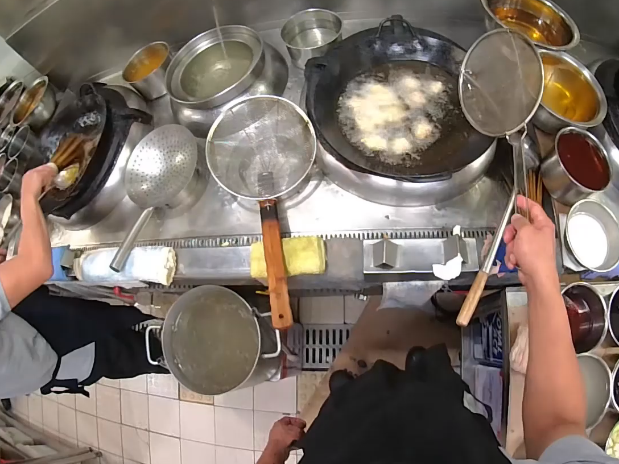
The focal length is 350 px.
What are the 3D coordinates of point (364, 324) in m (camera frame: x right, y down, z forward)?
(0.230, 0.390, 1.438)

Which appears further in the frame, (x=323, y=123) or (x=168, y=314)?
(x=168, y=314)

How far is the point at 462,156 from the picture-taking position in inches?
28.76

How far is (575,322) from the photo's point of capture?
25.17 inches

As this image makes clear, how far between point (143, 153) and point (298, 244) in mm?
581

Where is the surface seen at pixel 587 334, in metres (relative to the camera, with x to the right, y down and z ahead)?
(0.631, 0.222, 0.583)

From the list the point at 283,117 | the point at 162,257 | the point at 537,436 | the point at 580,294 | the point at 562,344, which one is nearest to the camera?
the point at 537,436

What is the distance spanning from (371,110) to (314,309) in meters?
0.923

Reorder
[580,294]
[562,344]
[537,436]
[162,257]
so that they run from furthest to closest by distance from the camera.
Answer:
[162,257] → [580,294] → [562,344] → [537,436]

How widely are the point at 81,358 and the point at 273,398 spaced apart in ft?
2.831

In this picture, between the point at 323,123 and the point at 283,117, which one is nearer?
the point at 323,123

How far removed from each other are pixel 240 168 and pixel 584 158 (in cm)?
86.8

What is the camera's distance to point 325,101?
0.777 m

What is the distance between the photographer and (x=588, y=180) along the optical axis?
1.969 ft

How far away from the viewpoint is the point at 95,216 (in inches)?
40.14

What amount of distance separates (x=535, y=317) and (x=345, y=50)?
0.769 m

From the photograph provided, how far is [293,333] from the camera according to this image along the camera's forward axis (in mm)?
1444

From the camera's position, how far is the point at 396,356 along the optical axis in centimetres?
131.9

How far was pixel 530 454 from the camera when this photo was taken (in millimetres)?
325

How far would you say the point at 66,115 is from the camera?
3.345 feet

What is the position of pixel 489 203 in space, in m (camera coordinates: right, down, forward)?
(0.451, -0.078, 0.799)

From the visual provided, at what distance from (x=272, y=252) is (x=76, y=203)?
27.59 inches
